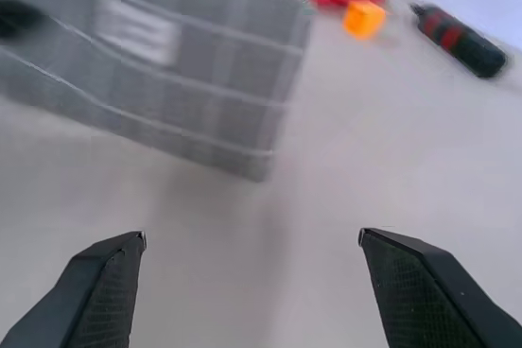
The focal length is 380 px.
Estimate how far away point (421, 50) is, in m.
0.491
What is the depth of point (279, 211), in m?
0.262
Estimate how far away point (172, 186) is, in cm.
26.3
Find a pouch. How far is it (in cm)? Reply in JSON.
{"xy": [157, 71], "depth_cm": 24.6}
